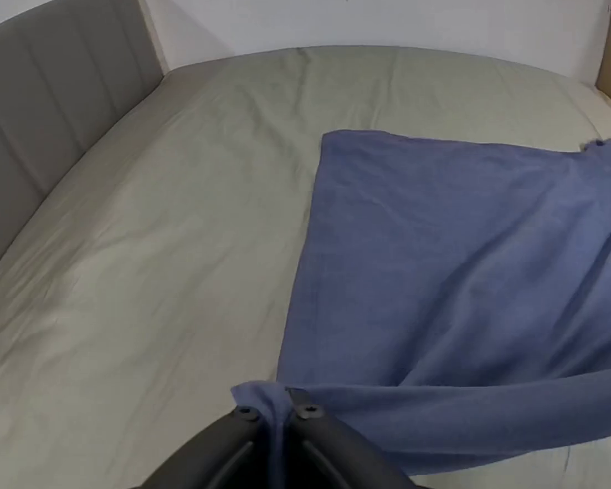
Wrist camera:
[request] Find the depth of the spot at (128,27). Report lengths in cm. Round it.
[reply] 64 cm
[request] Has the spot at (261,359) got more than 50 cm of space between it and the camera? (Y/N)
[reply] N
[request] depth of the spot at (229,72)
Report lengths in cm. Round it.
[reply] 74 cm
